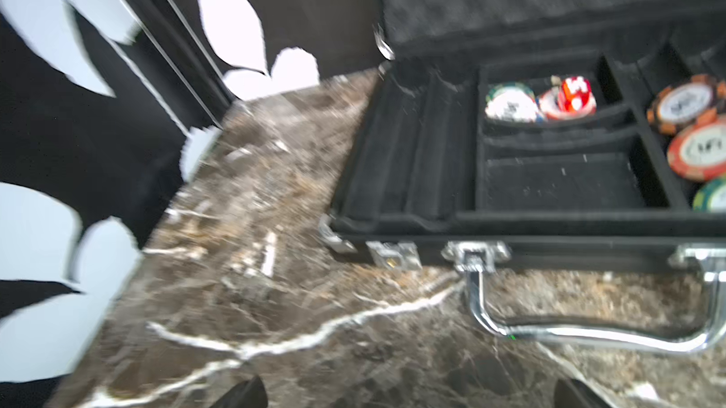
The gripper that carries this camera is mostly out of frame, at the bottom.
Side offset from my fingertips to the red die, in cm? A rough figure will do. right: 12
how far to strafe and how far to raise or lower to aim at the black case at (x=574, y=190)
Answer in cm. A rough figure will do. right: 11; up: 2
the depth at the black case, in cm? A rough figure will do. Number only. 19
